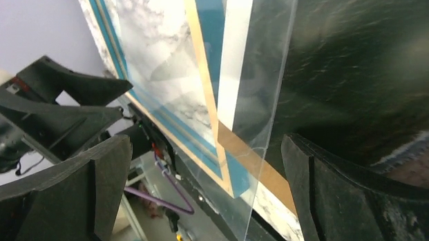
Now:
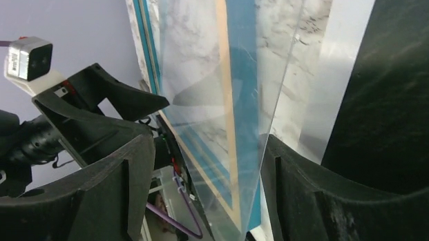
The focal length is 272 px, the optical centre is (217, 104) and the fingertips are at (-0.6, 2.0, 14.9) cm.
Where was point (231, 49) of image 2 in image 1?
[202, 24]
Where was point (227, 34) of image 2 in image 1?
[196, 8]
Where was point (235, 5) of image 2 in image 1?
out of view
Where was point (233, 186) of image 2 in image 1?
[221, 156]
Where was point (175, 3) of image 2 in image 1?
out of view
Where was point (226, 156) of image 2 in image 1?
[208, 130]
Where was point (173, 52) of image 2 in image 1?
[137, 36]
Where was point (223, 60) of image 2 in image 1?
[194, 36]
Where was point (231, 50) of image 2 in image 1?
[202, 25]
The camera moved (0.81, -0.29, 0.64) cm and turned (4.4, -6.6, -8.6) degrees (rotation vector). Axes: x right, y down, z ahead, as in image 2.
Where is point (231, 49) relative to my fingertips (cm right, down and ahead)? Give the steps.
In image 1: (202, 24)
Lens distortion: small, but there's too little parallax to triangulate reliably
Depth ~ 17.2 cm
Right of the camera = (x - centre x) * depth / focal length = (231 - 217) * 17.2 / 272 = 0.9 cm
Down from the camera = (y - centre y) * depth / focal length = (49 - 104) * 17.2 / 272 = -3.5 cm
Offset = (right, down, depth) - fingertips = (0.9, -3.5, 17.2) - (-0.6, 2.0, 14.9) = (1.5, -5.5, 2.3) cm
Between the fingers? no
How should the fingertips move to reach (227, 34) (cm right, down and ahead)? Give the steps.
In image 1: (196, 8)
Lens distortion: small
Corrected for the turn = (196, 8) rotated by (-4.4, 6.6, 8.6) degrees = (240, 31)
Parallax in x = 240 - 227 = 13 px
Pixels from centre = 240 - 217 = 23 px
Depth = (focal length * move right - pixels from centre * move ahead) / parallax = (272 * 0.81 - 23 * 0.64) / 13 = (220.32 - 14.72) / 13 = 205.6 / 13 = 15.8 cm
Right of the camera = (x - centre x) * depth / focal length = (227 - 217) * 15.8 / 272 = 0.6 cm
Down from the camera = (y - centre y) * depth / focal length = (34 - 104) * 15.8 / 272 = -4.1 cm
Offset = (right, down, depth) - fingertips = (0.6, -4.1, 15.8) - (-0.6, 2.0, 14.9) = (1.2, -6.1, 0.9) cm
Between the fingers? no
